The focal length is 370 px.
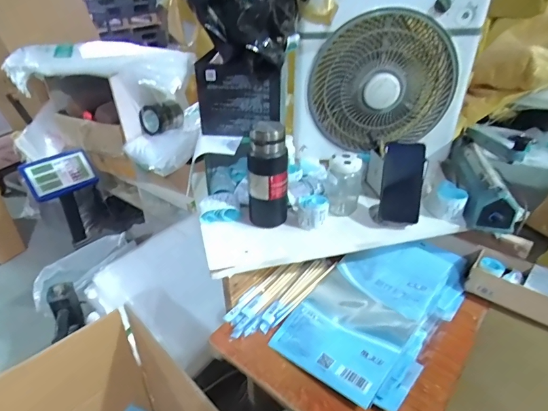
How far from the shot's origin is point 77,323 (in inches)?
39.17

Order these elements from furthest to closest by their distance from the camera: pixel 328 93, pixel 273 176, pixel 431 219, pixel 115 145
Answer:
pixel 115 145
pixel 328 93
pixel 431 219
pixel 273 176

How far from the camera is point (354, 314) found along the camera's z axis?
732mm

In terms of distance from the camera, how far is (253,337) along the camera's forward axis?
686 mm

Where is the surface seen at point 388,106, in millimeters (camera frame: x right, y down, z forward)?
(263, -229, 879)

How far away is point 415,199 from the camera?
0.767 metres

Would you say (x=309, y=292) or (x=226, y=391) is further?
(x=226, y=391)

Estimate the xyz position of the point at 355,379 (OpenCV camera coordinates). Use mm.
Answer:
(129, 281, 607)

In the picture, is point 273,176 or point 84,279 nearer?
point 273,176

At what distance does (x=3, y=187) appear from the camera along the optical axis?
203.5 centimetres

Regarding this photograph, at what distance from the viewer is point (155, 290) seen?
98.7 centimetres

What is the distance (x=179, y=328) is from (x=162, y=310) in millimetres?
72

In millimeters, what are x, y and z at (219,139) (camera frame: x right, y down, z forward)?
(-116, -140, 775)

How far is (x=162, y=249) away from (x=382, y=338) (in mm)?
707

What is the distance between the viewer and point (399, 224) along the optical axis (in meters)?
0.776

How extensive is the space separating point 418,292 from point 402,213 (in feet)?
0.532

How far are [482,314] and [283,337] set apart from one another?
0.386m

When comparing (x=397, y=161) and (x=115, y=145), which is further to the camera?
(x=115, y=145)

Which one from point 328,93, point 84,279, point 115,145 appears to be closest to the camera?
point 328,93

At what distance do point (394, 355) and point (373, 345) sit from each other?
1.45 inches

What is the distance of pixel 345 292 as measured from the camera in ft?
2.555

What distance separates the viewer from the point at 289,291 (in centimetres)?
76.0

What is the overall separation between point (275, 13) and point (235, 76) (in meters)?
0.134
